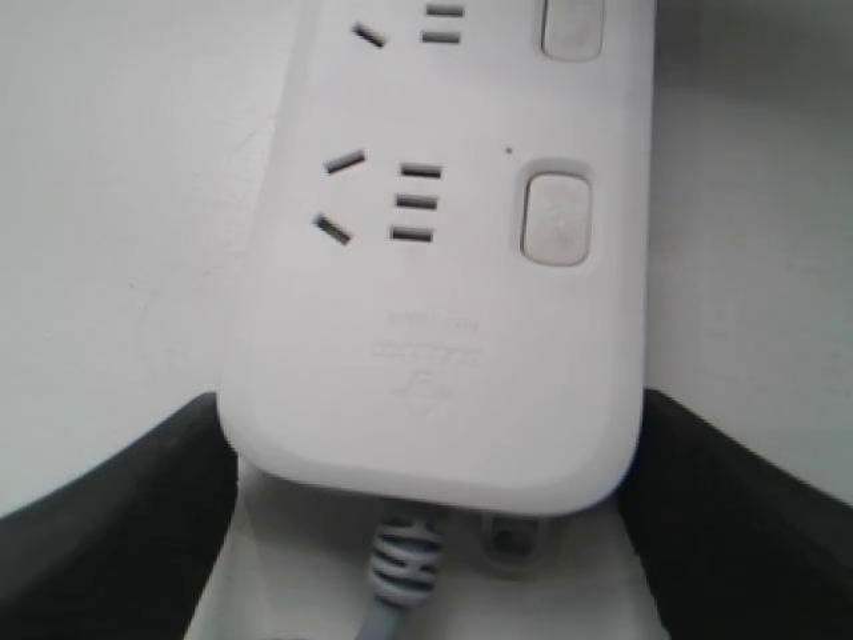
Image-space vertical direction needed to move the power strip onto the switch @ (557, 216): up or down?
up

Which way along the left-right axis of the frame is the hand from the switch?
left

